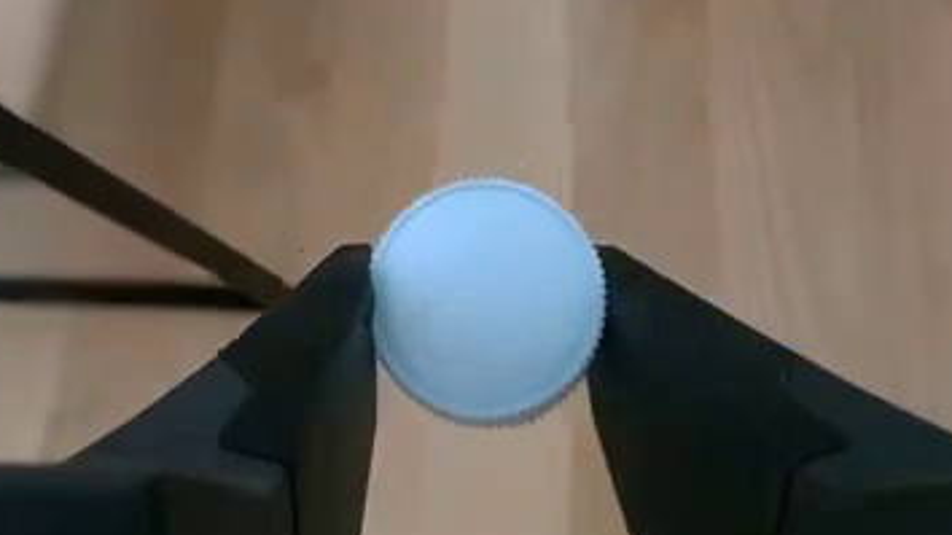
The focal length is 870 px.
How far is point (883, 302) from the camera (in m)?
0.26
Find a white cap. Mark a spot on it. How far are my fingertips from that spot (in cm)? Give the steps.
Where the fingertips would meet: at (477, 295), depth ≈ 11.0 cm
White cap: at (490, 302), depth ≈ 9.0 cm
Ahead = object depth - fingertip depth = 9.0 - 11.0 = -2.0 cm
Right of the fingertips ≈ 0.0 cm
Down from the fingertips ≈ -0.3 cm
Distance = √(ahead² + right² + down²) = √((-2.0)² + 0.0² + (-0.3)²) = 2.0 cm
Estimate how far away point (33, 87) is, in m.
0.19
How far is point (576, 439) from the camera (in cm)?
27.0
